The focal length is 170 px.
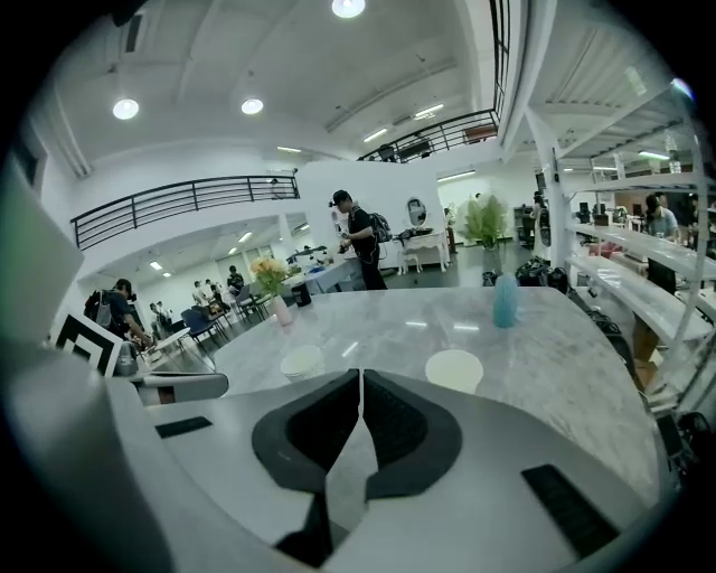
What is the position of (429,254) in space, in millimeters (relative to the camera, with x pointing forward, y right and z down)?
(2968, 1190, -648)

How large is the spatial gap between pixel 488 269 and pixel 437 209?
1374mm

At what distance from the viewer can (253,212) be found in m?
3.22

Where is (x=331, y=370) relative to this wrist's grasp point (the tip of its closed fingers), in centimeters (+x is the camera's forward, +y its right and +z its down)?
(22.9, -6.3, 12.1)

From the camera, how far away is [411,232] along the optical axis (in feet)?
9.34

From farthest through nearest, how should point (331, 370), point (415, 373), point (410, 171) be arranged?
point (410, 171) > point (331, 370) > point (415, 373)

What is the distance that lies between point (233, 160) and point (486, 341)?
5199mm

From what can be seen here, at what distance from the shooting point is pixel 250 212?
124.25 inches

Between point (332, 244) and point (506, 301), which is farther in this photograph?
point (332, 244)

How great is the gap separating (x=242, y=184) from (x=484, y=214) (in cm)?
466.1

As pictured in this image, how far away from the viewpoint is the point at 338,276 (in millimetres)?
1724

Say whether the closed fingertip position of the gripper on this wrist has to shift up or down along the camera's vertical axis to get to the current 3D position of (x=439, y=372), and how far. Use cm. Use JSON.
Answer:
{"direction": "down", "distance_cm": 5.0}

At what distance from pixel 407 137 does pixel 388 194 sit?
2142mm

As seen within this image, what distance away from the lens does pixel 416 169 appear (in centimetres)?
270.8

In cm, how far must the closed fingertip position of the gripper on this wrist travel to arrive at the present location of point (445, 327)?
33.5

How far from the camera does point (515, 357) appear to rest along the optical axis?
0.22 meters

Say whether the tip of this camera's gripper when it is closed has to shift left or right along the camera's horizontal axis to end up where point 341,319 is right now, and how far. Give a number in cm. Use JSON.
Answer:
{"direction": "left", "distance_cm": 7.1}

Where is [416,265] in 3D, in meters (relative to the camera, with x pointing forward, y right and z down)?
(3.191, 1.017, -0.465)

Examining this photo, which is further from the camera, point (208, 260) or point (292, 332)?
point (208, 260)

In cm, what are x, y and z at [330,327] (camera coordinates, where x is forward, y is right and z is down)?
(52.6, -10.9, 12.1)

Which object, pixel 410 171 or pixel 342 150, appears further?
pixel 342 150

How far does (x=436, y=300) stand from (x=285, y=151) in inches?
229.42

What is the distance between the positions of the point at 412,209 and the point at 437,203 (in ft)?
1.62

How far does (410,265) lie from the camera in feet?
10.81

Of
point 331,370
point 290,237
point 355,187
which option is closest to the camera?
point 331,370

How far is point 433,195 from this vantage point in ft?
8.98

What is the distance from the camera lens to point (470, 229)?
296mm
